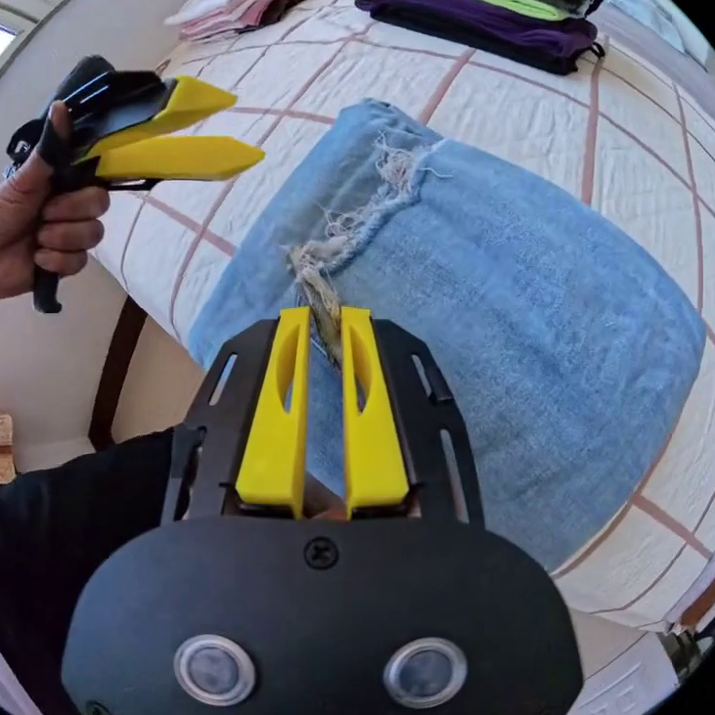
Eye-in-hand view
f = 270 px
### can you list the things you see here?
folded light blue denim with a frayed rip, stacks of folded clothes, a patterned bedspread, a hand, and two black grippers with yellow jaws.

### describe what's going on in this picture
a black gripper with yellow jaws is over a folded piece of ripped blue denim on a bed, while a hand at the left holds another similar gripper and folded clothes sit in the back.

### What's the spatial distance between point (402, 245) and the blue jeans located at (493, 281)?
2.6 inches.

### Given the blue jeans located at (493, 281) and point (199, 440), return the one closer to the camera.
Point (199, 440).

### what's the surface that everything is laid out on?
it looks like a bed with a white quilted cover that has pinkish-brown lines in a grid.

